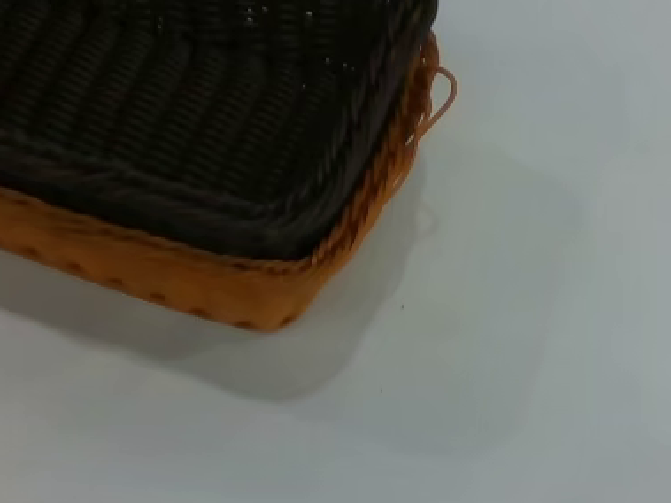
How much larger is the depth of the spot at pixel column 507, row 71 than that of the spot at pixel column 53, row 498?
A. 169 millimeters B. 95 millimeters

A

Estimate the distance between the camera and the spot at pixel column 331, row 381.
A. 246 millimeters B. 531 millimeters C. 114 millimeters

B

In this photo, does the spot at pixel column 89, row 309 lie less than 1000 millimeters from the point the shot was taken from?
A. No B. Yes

B

